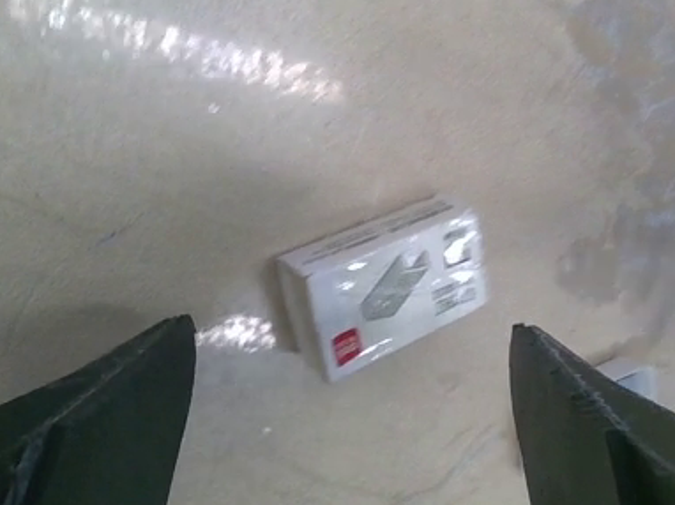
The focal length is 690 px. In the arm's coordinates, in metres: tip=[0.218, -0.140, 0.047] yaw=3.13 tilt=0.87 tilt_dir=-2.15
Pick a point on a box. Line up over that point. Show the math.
Box: at (371, 288)
Going straight down, the gripper lands at: (288, 306)
Offset right in the picture ≈ 0.021 m
Offset up in the picture ≈ 0.003 m
Picture right, in the arm's axes = (cos(yaw), sin(yaw)) = (cos(3.13), sin(3.13)) = (-1.000, 0.012)
Picture up, in the arm's axes = (-sin(yaw), cos(yaw)) = (-0.012, -1.000)
Move = offset right × picture right + offset up × picture up = 0.021 × (-1.000, 0.012) + 0.003 × (-0.012, -1.000) = (-0.021, -0.003) m
Target = tip + move = (0.218, -0.140) + (-0.021, -0.003) = (0.197, -0.143) m
Length of the move = √((-0.021)² + (-0.003)²) = 0.021 m
Lined up before moving (within 0.02 m)? 0.021 ≥ 0.02, so no
